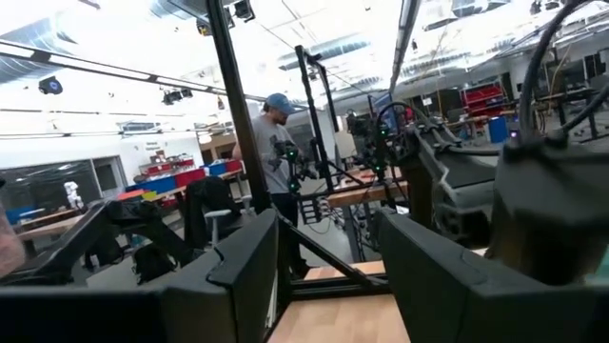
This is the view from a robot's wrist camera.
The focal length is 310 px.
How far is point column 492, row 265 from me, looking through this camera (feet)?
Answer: About 0.2 ft.
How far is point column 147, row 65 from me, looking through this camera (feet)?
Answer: About 11.9 ft.
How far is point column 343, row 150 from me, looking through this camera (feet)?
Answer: About 9.5 ft.
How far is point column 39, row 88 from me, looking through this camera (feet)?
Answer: About 14.4 ft.
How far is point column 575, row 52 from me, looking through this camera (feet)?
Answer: About 16.4 ft.
